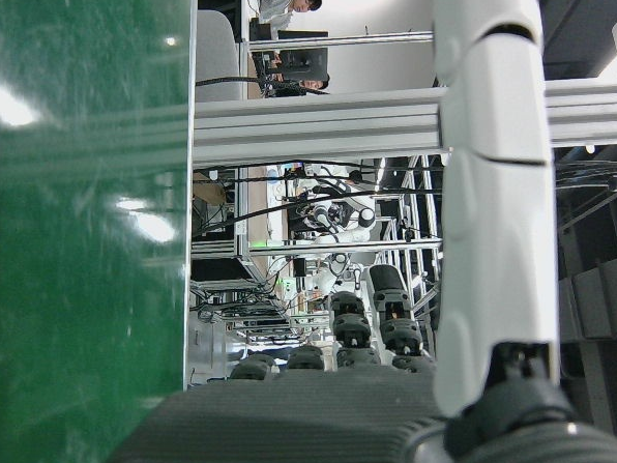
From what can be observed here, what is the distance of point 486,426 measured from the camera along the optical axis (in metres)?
0.064

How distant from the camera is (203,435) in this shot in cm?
8.0

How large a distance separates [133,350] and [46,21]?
140 mm

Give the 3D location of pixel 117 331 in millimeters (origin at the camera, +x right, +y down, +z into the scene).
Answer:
(-81, 43, 203)

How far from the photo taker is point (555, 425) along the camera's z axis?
61 millimetres

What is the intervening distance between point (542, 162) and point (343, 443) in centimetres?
5.3

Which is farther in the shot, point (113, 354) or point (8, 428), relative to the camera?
point (113, 354)

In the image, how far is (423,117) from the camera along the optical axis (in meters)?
0.465

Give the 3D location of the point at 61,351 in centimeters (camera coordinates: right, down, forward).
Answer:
(-8.0, 3.9, 15.4)

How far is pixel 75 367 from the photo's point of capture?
0.164m

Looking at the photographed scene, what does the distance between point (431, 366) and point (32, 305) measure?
15.1cm

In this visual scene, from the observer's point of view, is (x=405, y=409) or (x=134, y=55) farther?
(x=134, y=55)

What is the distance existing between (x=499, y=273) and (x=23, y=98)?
0.133m

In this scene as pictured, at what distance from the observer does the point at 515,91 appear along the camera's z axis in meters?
0.071

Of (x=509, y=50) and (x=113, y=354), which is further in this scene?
(x=113, y=354)

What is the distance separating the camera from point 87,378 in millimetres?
174

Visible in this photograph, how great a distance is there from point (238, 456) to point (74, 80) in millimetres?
144

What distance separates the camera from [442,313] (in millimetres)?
74

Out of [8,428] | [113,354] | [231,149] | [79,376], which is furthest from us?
[231,149]

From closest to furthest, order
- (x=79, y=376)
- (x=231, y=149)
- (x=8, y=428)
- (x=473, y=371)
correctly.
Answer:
(x=473, y=371)
(x=8, y=428)
(x=79, y=376)
(x=231, y=149)

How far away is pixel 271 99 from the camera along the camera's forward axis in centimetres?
47.7

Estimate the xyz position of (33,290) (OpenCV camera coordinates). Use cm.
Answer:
(-7.9, 1.7, 13.8)

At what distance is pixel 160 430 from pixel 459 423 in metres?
0.049
